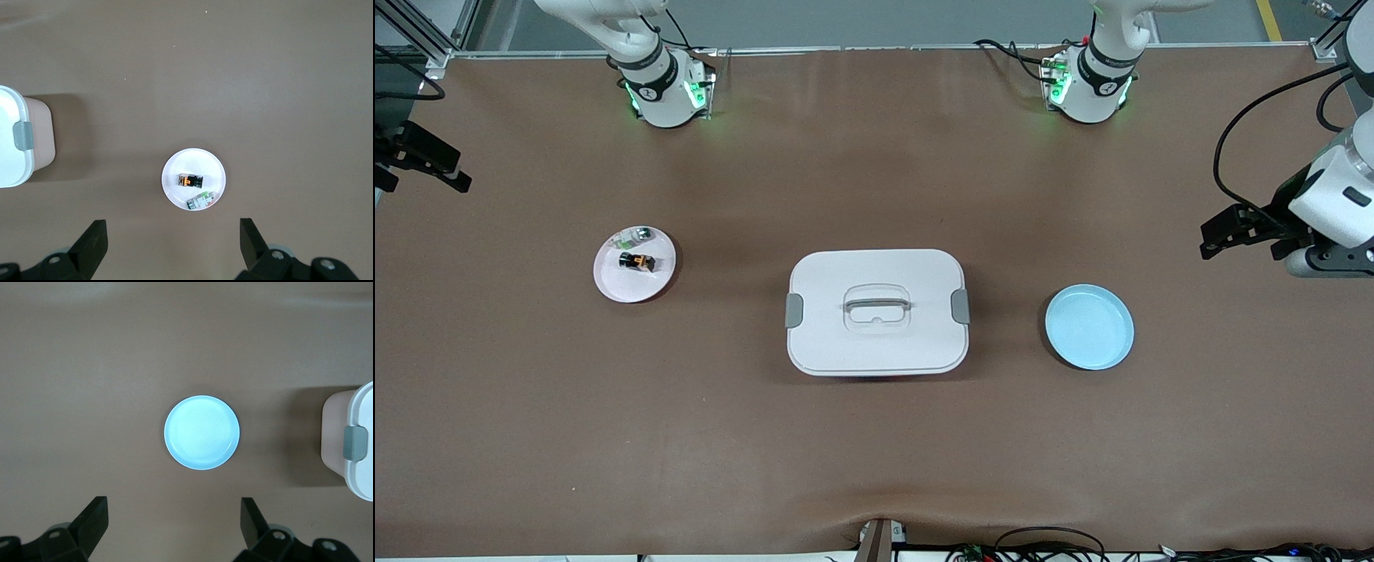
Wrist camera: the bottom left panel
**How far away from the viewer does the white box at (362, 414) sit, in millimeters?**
Around 410 mm

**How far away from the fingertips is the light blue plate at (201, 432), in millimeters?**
Around 411 mm

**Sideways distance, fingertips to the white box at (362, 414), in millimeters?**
329 mm to the right

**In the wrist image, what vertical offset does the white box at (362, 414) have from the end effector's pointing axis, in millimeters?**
59 mm up

